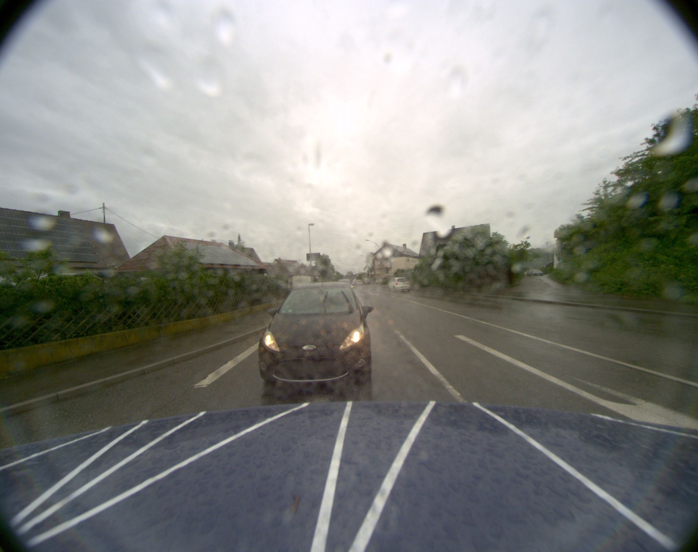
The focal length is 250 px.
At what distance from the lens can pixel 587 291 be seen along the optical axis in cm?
1427

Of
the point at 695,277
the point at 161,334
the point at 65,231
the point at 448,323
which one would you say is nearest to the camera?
the point at 161,334

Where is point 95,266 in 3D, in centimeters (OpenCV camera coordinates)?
(-2237, -110, 2153)

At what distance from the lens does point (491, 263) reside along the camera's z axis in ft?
65.4

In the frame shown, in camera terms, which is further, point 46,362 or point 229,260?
point 229,260

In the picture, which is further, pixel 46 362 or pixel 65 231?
pixel 65 231

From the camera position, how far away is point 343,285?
2372 centimetres

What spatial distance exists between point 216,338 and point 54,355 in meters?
2.99

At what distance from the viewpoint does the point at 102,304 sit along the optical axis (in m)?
5.74

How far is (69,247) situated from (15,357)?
24846 mm

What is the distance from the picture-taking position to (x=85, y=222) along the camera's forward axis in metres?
23.7

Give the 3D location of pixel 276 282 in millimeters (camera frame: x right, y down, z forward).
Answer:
(-4494, 257, 14822)

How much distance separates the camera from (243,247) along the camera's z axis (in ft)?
145

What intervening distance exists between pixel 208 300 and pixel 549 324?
11424mm

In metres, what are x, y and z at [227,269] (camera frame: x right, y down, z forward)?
(-8.61, -0.63, 17.17)

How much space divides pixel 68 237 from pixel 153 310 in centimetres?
2493

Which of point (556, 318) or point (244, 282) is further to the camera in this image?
point (244, 282)

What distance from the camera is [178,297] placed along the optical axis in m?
7.44

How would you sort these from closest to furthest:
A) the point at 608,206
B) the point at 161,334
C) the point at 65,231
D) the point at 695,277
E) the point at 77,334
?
the point at 77,334
the point at 161,334
the point at 695,277
the point at 608,206
the point at 65,231

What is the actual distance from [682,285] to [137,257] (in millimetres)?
29622

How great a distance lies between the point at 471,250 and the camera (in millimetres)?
20035

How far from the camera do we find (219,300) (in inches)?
367

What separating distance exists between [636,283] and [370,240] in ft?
144
